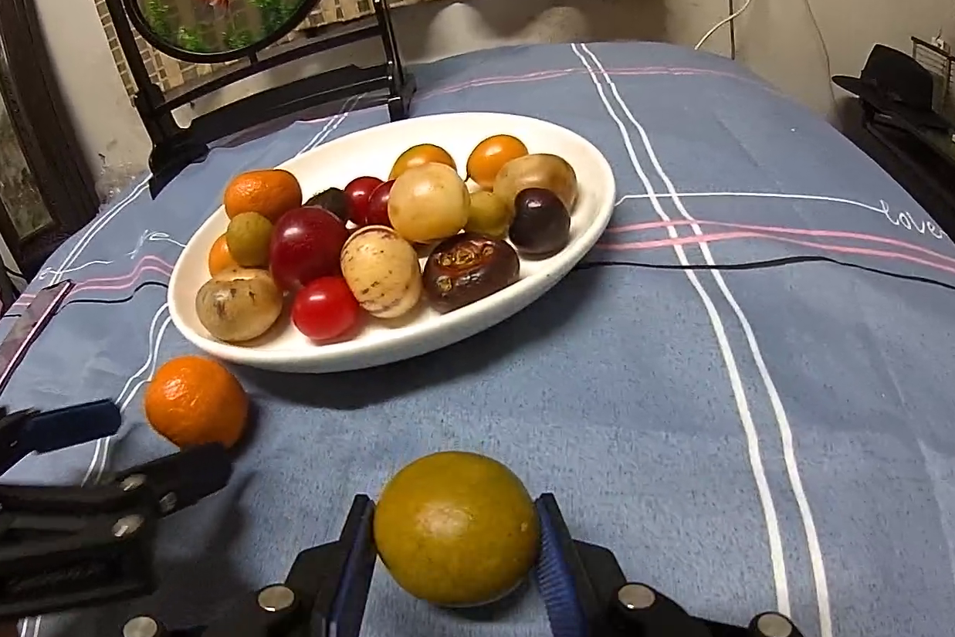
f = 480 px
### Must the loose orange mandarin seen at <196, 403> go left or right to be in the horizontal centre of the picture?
right

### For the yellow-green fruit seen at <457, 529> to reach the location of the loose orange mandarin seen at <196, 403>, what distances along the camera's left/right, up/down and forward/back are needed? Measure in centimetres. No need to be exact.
10 centimetres to the left, 2 centimetres up, 6 centimetres forward

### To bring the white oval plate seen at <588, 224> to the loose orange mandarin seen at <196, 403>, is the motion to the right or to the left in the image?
left

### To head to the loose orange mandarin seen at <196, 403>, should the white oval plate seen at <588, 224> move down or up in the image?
down

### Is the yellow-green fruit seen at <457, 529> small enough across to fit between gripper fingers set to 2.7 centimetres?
no

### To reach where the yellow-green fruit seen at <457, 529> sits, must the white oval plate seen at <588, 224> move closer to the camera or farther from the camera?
closer

